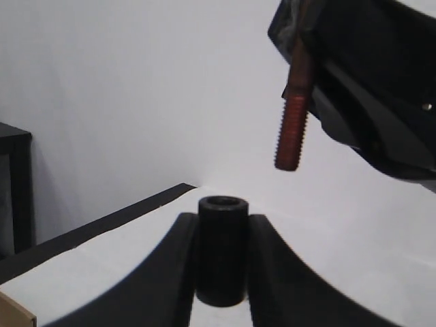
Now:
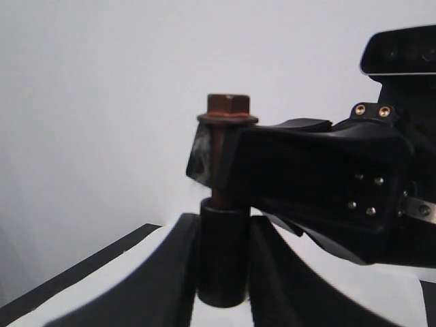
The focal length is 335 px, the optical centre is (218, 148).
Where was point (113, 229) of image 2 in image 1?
[150, 184]
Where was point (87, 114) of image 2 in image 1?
[136, 68]
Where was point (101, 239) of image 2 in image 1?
[138, 192]
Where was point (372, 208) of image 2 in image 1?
moved
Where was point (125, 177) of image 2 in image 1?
[167, 135]
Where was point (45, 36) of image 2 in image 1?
out of view
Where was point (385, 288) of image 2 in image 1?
[421, 280]
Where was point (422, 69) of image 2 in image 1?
moved
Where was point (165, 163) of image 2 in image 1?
[208, 126]
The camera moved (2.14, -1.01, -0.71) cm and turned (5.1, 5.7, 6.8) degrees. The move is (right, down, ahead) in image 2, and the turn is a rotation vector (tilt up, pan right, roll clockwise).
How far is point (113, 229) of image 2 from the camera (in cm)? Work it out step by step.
Match in image 1: (150, 184)
Lens distortion: small
Corrected for the turn = (150, 184) rotated by (-5.1, -5.7, -6.8) degrees = (120, 226)
Shift in x = 120 − 113 = 7 px, too small to triangulate
Depth by eye ≈ 98.8 cm
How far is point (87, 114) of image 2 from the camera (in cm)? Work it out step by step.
Match in image 1: (136, 68)
Lens distortion: small
Corrected for the turn = (136, 68) rotated by (-5.1, -5.7, -6.8) degrees = (94, 109)
Shift in x = 94 − 87 = 7 px, too small to triangulate
Depth by eye ≈ 93.7 cm
